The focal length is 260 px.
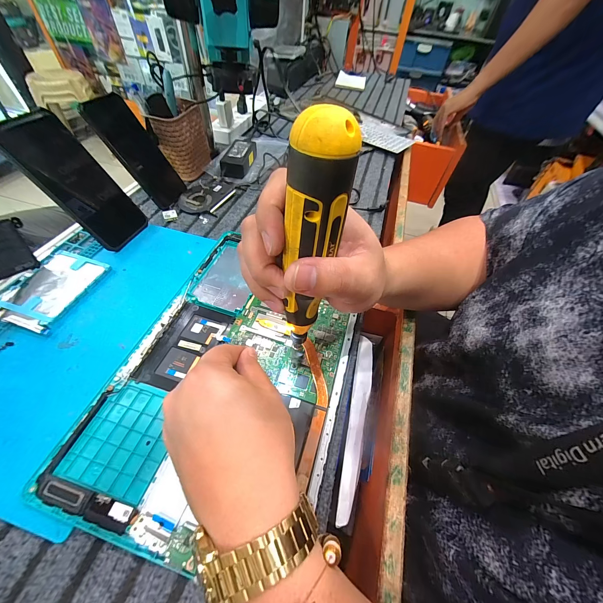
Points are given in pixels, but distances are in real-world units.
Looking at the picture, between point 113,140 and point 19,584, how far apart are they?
1.617ft

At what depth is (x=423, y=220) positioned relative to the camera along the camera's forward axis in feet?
5.621

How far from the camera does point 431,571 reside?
213 millimetres

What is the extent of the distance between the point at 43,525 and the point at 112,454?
0.057 metres

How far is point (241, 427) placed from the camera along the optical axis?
0.524ft

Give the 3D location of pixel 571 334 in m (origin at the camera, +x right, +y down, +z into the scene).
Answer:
(0.188, 0.023, 0.183)

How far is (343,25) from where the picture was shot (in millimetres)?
1044

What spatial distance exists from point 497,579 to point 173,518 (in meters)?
0.224

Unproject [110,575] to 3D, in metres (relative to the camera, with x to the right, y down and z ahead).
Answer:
(-0.139, 0.199, 0.191)

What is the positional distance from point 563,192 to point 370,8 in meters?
1.714

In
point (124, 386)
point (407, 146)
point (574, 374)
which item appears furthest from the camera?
point (407, 146)

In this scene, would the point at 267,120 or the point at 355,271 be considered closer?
the point at 355,271

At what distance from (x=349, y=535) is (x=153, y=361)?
11.24 inches

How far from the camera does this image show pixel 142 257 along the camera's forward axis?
0.381 m

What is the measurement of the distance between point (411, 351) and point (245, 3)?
49.1 cm

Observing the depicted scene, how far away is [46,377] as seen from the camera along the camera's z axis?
0.269 m

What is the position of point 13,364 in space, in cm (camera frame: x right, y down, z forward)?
(-30.1, 6.6, 27.4)

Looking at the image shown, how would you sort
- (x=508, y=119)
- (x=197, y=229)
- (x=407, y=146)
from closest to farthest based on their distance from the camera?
(x=197, y=229) < (x=407, y=146) < (x=508, y=119)

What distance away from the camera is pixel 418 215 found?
1.693 metres

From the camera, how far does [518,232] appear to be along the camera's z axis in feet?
0.899

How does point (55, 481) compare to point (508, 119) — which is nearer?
point (55, 481)

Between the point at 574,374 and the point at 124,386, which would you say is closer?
the point at 574,374

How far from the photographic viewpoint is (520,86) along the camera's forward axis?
0.752 metres
